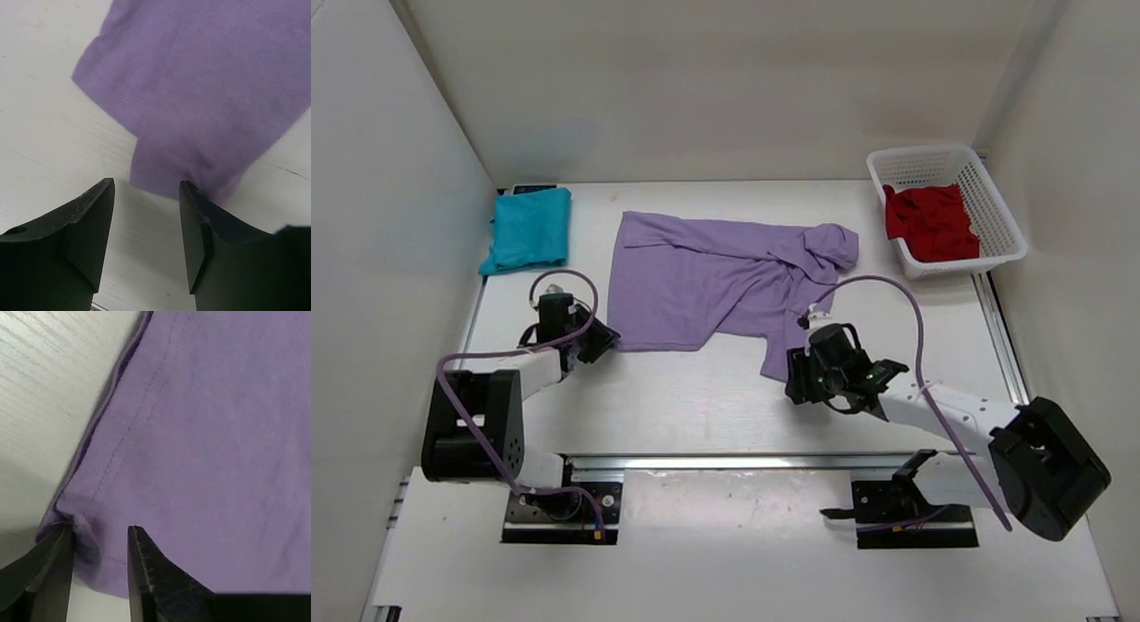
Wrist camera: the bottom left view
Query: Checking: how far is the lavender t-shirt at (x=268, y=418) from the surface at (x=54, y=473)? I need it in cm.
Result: ~12.3 cm
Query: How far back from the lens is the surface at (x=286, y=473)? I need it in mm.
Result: ~237 mm
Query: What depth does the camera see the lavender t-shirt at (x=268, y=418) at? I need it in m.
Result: ~0.212 m
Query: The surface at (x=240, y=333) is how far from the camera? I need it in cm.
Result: ~18.0 cm
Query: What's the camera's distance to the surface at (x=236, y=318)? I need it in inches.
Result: ~6.9 in
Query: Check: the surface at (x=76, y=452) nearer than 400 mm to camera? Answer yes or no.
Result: Yes
